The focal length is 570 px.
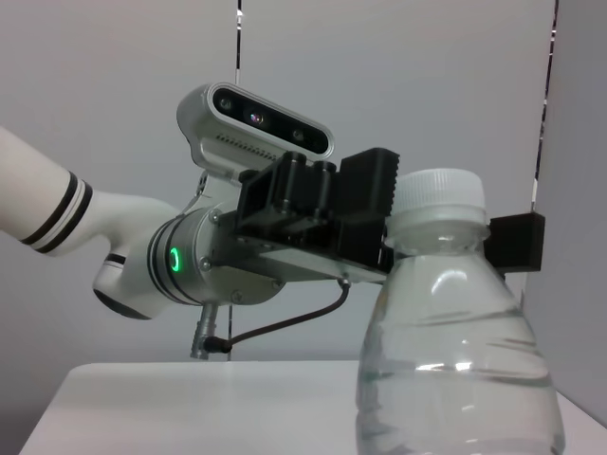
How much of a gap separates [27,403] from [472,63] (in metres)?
0.714

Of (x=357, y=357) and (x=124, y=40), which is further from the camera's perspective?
(x=357, y=357)

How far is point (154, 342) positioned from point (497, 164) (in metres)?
0.509

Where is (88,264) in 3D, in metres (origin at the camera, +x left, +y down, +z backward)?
(0.274, 0.045, -0.718)

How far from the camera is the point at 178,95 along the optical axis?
702 mm

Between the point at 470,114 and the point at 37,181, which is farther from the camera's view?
the point at 470,114

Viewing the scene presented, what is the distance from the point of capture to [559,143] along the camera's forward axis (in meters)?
0.734

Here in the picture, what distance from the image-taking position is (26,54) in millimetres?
669

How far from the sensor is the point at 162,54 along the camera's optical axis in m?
0.691

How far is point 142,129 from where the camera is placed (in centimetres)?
70.3

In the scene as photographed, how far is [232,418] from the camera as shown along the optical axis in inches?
23.78

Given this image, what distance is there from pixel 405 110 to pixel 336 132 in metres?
0.094

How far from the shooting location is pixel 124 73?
688 millimetres

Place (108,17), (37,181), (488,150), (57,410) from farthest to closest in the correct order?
(488,150) → (108,17) → (57,410) → (37,181)

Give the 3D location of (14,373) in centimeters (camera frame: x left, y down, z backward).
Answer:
(36.9, 18.0, -72.5)

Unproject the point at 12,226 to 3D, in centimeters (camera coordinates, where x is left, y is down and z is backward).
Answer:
(17.9, -0.2, -35.0)

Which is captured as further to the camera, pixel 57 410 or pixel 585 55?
pixel 585 55

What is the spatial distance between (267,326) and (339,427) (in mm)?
179

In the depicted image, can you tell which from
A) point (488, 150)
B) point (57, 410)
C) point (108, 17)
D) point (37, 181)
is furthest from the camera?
point (488, 150)

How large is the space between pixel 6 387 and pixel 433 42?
0.691m

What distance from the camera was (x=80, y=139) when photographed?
0.695m

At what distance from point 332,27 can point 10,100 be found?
1.282 ft

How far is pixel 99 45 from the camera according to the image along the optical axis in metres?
0.679
